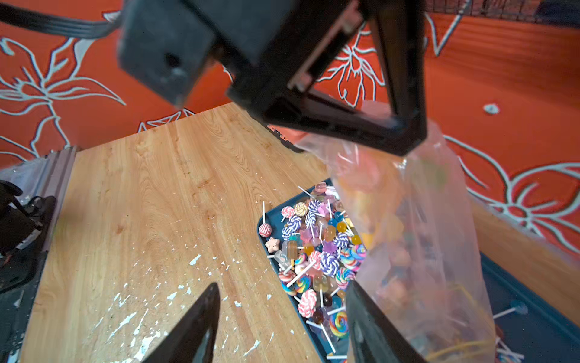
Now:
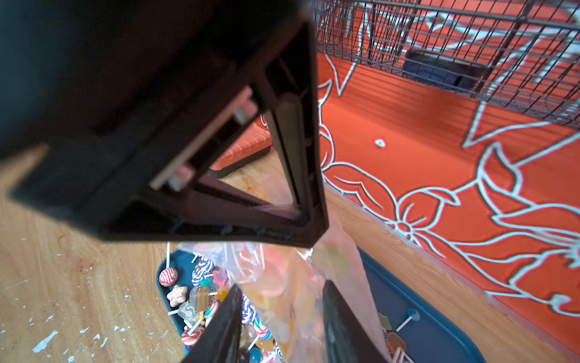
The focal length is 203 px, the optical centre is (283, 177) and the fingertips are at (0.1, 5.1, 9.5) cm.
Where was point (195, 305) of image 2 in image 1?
[287, 254]
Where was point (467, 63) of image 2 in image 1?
out of view
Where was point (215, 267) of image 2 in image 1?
[300, 227]
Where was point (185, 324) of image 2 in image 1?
[279, 267]
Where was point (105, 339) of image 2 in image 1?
[227, 266]
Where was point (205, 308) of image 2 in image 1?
[294, 257]
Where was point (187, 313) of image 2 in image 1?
[281, 259]
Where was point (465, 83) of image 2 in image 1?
out of view
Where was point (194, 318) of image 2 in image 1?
[286, 263]
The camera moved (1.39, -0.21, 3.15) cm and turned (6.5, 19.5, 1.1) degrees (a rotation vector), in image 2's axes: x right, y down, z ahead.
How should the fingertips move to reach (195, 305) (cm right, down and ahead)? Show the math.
In image 1: (287, 254)
Lens distortion: small
With the camera's turn undone = (287, 254) rotated by (-6.5, -19.5, -1.1) degrees = (216, 288)
Parallax in x = 216 - 195 = 21 px
Pixels from centre = 216 - 283 = -67 px
Depth = (focal length × move right - pixels from centre × move ahead) / parallax = (203 × 1.39 - (-67) × 3.15) / 21 = (282.17 - (-211.05)) / 21 = 493.22 / 21 = 23.5 cm
Right of the camera ≈ -10.2 cm
Down from the camera ≈ 13.9 cm
Offset = (right, down, depth) - fingertips = (-10.2, 13.9, 23.5) - (0.1, 5.1, 9.5) = (-10.3, 8.8, 14.0) cm
Between the fingers? no
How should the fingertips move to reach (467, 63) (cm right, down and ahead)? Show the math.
In image 1: out of view, so can't triangulate
Estimated depth ≈ 20.3 cm
Right of the camera ≈ 18.5 cm
Down from the camera ≈ -10.6 cm
Offset = (right, down, depth) - fingertips = (18.5, -10.6, 20.3) - (0.1, 5.1, 9.5) = (18.4, -15.7, 10.8) cm
Between the fingers? no
